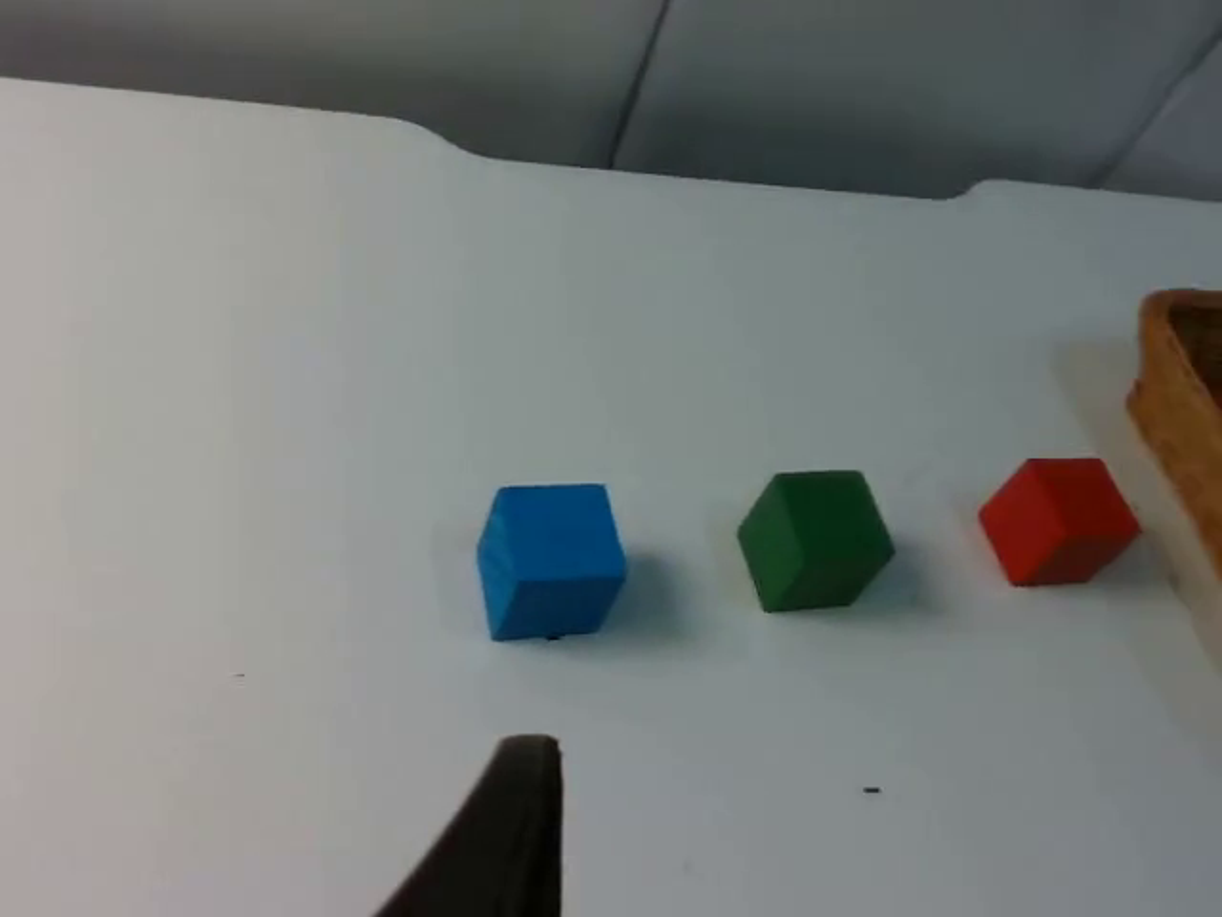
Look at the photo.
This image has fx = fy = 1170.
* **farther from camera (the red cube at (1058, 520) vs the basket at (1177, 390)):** basket
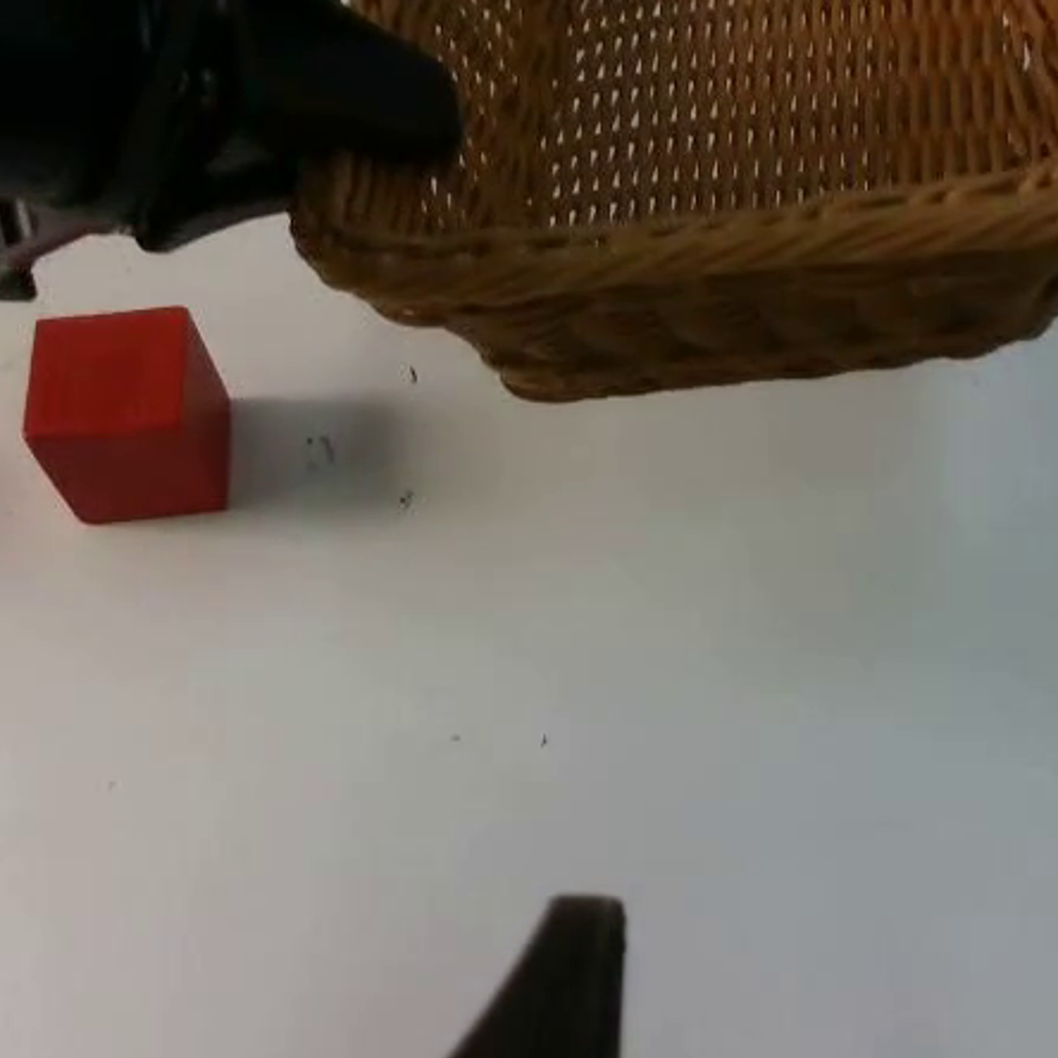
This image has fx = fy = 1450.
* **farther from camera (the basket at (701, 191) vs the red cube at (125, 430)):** red cube
